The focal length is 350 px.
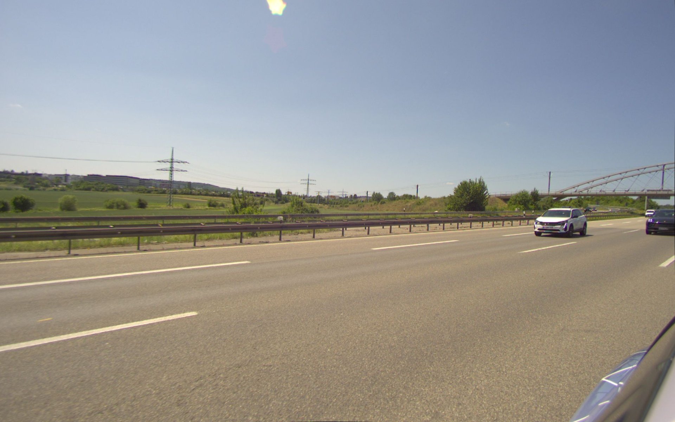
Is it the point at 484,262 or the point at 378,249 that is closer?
the point at 484,262

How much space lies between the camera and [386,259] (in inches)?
404

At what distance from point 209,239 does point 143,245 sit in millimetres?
3093

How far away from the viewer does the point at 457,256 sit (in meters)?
11.0

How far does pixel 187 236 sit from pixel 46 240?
5.98 m

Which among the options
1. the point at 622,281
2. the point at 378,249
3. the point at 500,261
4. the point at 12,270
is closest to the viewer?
the point at 622,281

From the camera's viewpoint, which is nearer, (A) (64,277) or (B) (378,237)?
(A) (64,277)

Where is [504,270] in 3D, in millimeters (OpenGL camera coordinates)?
(4204, -1494, -8572)

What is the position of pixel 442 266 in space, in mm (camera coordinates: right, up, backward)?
(2859, -1489, -9137)

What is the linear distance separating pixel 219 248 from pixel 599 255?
13.0 metres

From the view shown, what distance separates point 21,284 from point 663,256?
17.1 meters

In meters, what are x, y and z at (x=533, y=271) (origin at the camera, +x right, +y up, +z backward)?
(4.77, -1.48, -8.32)

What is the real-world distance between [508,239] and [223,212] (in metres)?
26.8

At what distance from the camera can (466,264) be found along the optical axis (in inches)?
370

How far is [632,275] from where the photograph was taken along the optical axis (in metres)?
7.89

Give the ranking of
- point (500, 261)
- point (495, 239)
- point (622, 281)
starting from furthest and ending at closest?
1. point (495, 239)
2. point (500, 261)
3. point (622, 281)

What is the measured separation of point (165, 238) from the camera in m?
15.8

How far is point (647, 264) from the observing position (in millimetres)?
9427

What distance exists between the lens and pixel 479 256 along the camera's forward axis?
10.9 meters

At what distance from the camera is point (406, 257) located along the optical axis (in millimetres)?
10698

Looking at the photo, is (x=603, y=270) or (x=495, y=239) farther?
(x=495, y=239)

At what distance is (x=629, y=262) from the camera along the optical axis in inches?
386

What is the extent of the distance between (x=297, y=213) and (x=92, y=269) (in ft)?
96.0
